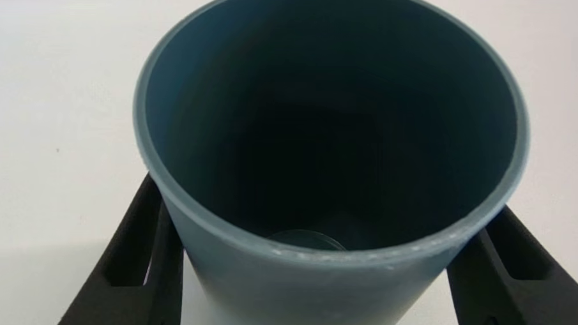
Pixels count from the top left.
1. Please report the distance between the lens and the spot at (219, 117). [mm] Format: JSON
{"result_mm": 123}
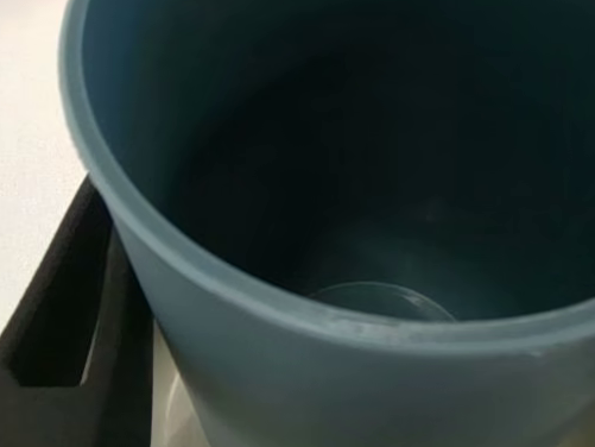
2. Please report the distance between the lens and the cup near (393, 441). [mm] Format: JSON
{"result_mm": 83}
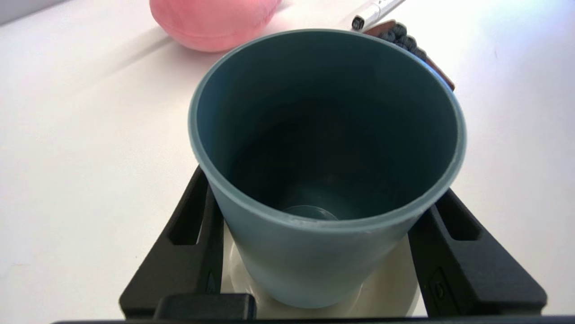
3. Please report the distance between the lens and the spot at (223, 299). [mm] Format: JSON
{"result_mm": 64}
